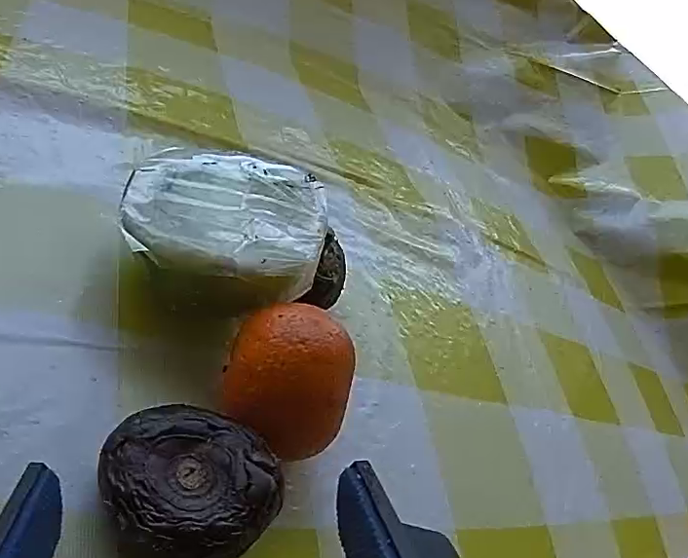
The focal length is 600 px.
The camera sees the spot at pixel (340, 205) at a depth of 11.0 inches.
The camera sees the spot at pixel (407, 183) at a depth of 13.5 inches.
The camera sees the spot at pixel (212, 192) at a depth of 6.7 inches.
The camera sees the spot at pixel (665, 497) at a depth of 11.8 inches.
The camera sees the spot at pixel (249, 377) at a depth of 5.5 inches.
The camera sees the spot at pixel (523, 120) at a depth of 20.0 inches.
